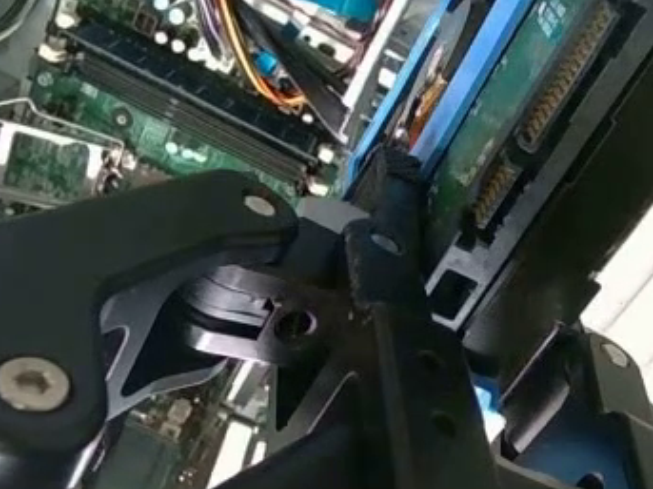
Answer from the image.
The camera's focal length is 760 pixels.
What's the distance from my viewpoint to the spot at pixel (440,347)?

Approximately 3.6 in.

So how far away from us is the disk at (534,67) in this picture?

Approximately 4.9 in.

Based on this photo, what's the distance between the spot at pixel (118,145) and the disk at (534,67)?

Approximately 13.2 in.

Could you check which is nearer to the camera, the spot at pixel (478,183) or the spot at pixel (118,145)?

The spot at pixel (478,183).

Depth reading at the spot at pixel (410,339)?

Approximately 3.6 in.

